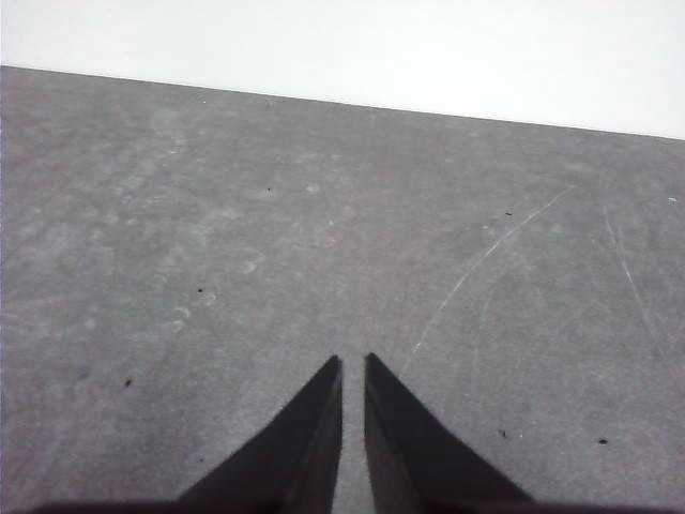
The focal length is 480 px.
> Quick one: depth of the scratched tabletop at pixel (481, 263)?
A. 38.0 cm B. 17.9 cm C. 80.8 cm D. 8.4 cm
A
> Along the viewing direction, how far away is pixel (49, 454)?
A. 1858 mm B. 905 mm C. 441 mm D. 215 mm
D
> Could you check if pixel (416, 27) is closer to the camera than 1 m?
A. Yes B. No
A
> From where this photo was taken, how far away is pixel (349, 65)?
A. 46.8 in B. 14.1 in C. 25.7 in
C
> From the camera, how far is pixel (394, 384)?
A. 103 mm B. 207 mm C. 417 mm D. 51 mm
A
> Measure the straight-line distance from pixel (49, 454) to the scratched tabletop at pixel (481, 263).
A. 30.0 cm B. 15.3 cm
A
